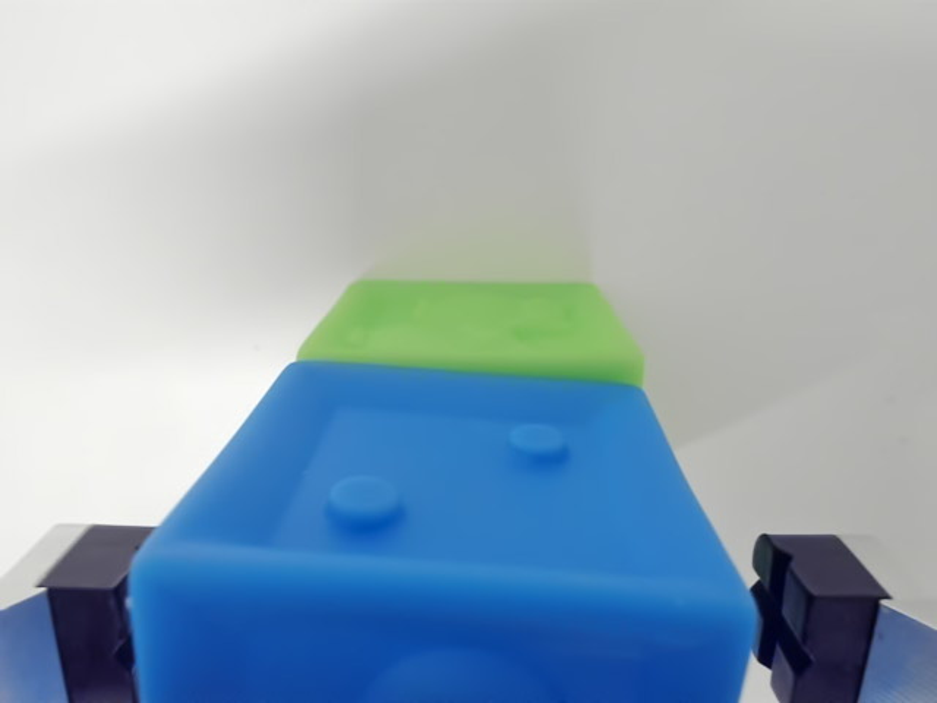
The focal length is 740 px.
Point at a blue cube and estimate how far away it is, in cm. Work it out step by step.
Position in the image: (404, 535)
Opposite edges: (155, 532), (713, 532)
Size in the image = 713 - 155 = 558 px
Physical size ~ 5.3 cm
Distance = focal length * physical size / size in the image = 740 * 5.3 / 558 = 7.0 cm
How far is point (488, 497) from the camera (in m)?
0.076
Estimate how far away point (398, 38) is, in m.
0.148
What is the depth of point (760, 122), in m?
0.152
